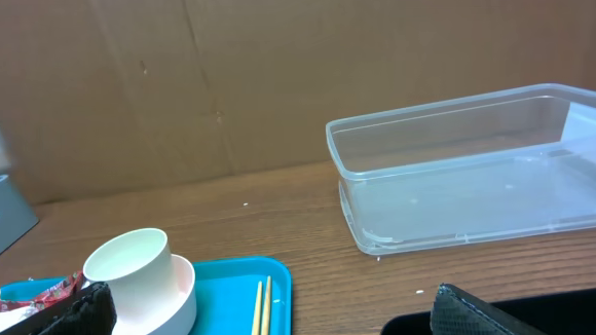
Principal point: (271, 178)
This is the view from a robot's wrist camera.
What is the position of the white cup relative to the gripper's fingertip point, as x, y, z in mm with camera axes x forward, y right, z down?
(190, -108, 63)

